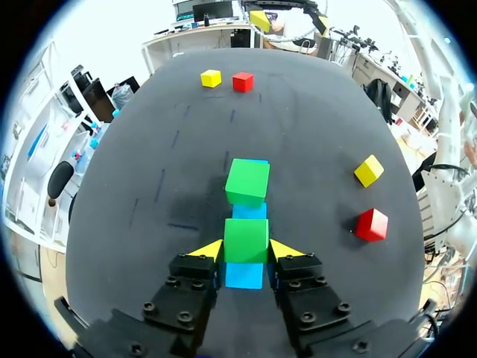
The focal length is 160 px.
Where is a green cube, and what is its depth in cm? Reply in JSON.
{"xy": [246, 235], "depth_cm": 9.6}
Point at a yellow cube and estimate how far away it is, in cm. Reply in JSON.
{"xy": [370, 171], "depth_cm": 16.4}
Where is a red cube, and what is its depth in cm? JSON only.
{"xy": [242, 80], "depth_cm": 24.9}
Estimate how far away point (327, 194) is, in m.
0.179
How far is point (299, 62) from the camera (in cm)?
37.9
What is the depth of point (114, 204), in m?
0.168
